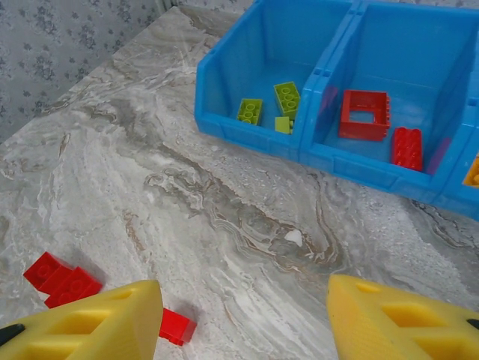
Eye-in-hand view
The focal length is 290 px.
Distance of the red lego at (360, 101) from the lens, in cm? 42.2 centimeters
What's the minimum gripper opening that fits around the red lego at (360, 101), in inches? 2.4 inches
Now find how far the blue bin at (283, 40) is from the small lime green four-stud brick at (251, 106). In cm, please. 14.0 centimeters
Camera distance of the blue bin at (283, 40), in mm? 484 millimeters
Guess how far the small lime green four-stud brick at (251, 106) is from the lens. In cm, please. 44.0 centimeters
